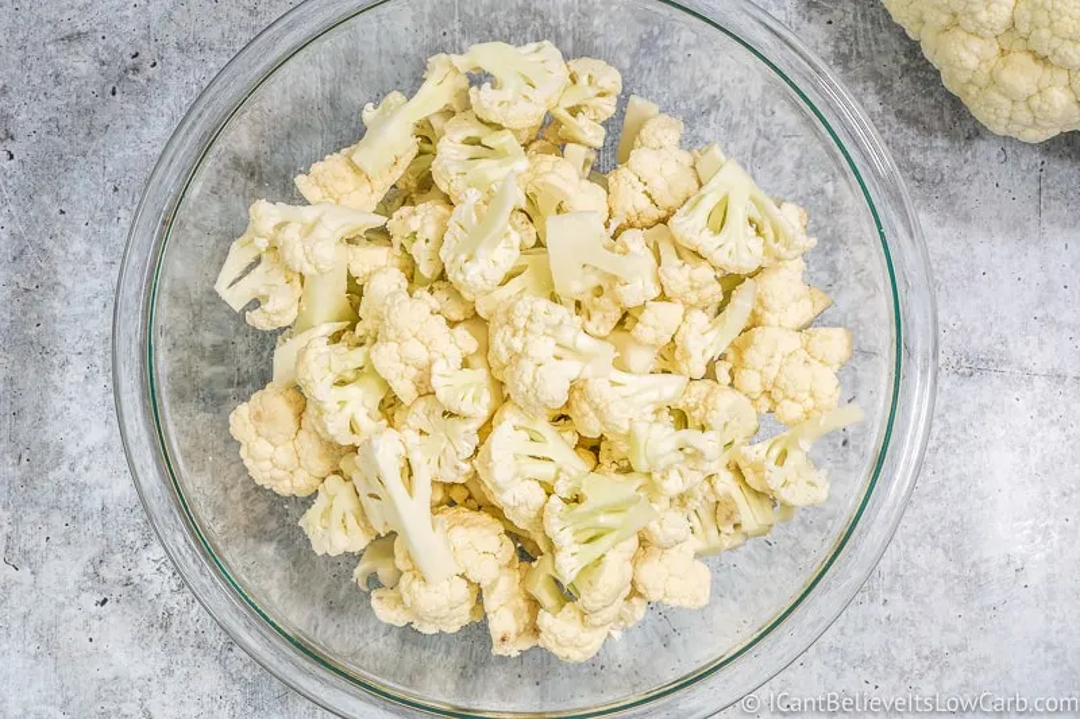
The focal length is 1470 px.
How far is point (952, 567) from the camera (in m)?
0.538
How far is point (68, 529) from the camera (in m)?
0.530
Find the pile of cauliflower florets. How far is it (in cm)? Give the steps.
Pixel: (535, 355)
Edge pixels: (254, 204), (783, 517)
Span in the image = √((783 - 254)² + (517 - 204)²) = 615 px
Physical span ≈ 18.6 cm
Depth = focal length · physical span / span in the image = 1470 · 18.6 / 615 = 44.5 cm
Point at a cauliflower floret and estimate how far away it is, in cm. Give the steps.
Pixel: (401, 501)
Edge pixels: (370, 436), (439, 582)
Span in the image = √((439 - 370)² + (582 - 436)²) = 161 px
Physical span ≈ 4.8 cm
Depth = focal length · physical span / span in the image = 1470 · 4.8 / 161 = 43.8 cm
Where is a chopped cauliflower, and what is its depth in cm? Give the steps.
Pixel: (790, 370)
Edge pixels: (732, 371), (849, 356)
Span in the image = √((849 - 732)² + (371 - 356)²) = 118 px
Physical span ≈ 3.7 cm
Depth = focal length · physical span / span in the image = 1470 · 3.7 / 118 = 46.1 cm
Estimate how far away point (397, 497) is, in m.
0.428
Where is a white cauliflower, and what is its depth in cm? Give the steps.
Pixel: (739, 224)
Edge pixels: (679, 208), (816, 243)
Span in the image = √((816 - 679)² + (243 - 208)²) = 141 px
Physical span ≈ 4.2 cm
Depth = focal length · physical span / span in the image = 1470 · 4.2 / 141 = 43.8 cm
